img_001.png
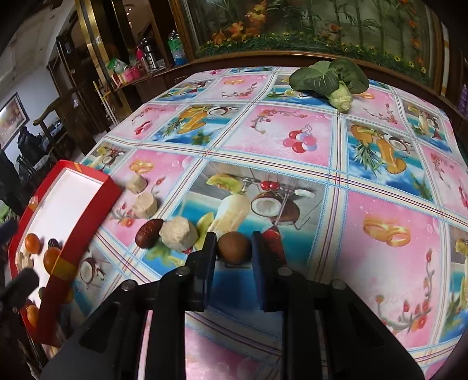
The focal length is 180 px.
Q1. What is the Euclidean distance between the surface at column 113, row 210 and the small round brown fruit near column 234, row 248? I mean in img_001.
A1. 16.0 centimeters

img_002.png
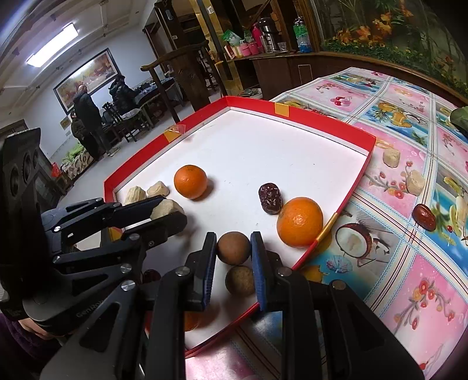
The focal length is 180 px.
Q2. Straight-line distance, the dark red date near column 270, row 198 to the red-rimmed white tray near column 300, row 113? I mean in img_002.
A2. 13.7 centimeters

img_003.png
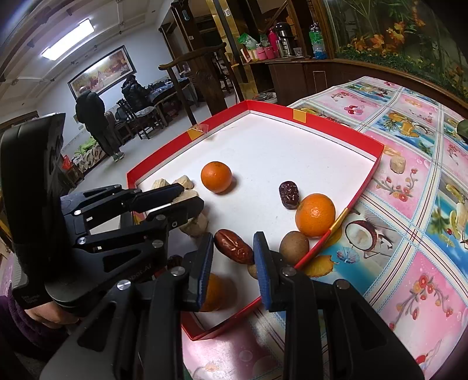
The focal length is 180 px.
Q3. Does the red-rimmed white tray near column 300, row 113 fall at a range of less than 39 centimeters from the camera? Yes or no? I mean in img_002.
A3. Yes

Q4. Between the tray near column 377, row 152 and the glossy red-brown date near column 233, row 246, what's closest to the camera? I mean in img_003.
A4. The glossy red-brown date

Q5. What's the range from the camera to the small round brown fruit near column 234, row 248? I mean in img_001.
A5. 10.9 centimeters

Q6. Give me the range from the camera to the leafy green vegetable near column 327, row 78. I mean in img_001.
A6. 21.0 centimeters

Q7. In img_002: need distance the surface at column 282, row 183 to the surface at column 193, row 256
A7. 10.9 centimeters

